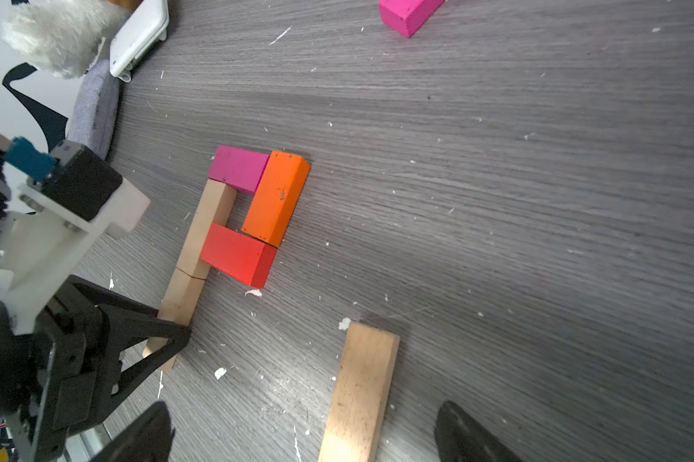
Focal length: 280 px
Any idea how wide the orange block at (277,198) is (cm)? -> 3.2 cm.
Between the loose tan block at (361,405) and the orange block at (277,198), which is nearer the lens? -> The loose tan block.
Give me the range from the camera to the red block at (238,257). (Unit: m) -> 0.202 m.
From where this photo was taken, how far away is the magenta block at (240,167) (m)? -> 0.220 m.
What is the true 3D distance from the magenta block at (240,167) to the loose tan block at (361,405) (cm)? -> 17.4 cm.
